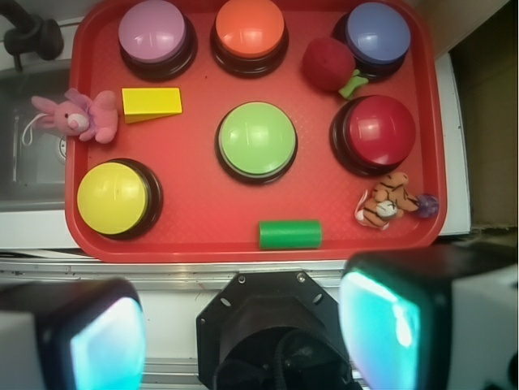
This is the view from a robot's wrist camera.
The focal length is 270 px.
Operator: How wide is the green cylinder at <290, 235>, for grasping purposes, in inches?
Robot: 1.1
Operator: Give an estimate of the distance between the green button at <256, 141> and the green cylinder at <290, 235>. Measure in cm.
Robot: 9.7
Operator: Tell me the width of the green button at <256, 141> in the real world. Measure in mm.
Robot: 80
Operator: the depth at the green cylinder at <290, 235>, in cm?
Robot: 26.2
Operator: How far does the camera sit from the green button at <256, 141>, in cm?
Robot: 26.0
